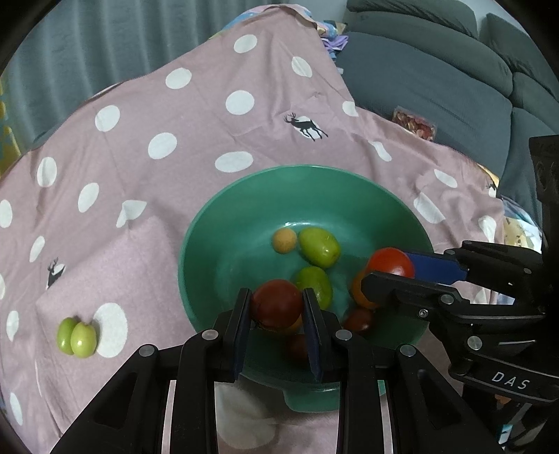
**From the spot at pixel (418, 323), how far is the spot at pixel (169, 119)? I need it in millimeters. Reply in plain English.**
From the spot at pixel (418, 323) to the spot at pixel (169, 119) it is 552 mm.

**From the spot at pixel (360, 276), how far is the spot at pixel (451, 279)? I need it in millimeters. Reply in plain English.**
From the spot at pixel (360, 276) to the spot at pixel (451, 279) it is 93 mm.

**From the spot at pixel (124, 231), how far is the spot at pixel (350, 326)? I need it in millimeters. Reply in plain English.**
From the spot at pixel (124, 231) to the spot at pixel (350, 326) it is 286 mm.

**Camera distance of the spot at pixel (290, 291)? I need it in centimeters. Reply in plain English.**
The spot at pixel (290, 291) is at a depth of 11.0 cm.

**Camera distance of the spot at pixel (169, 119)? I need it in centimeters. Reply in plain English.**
The z-distance from the camera to the spot at pixel (169, 119) is 39.3 cm.

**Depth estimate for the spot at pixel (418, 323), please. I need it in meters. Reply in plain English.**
The camera is separated from the spot at pixel (418, 323) by 0.117 m.

